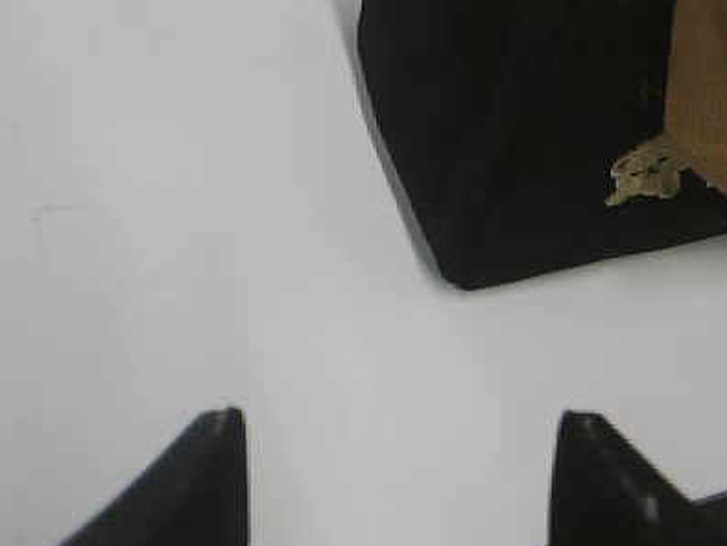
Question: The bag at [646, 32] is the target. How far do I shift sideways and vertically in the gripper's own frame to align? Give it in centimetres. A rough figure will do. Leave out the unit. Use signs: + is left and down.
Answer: (-8, -3)

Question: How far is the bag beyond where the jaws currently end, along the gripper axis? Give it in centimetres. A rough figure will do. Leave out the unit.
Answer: 18

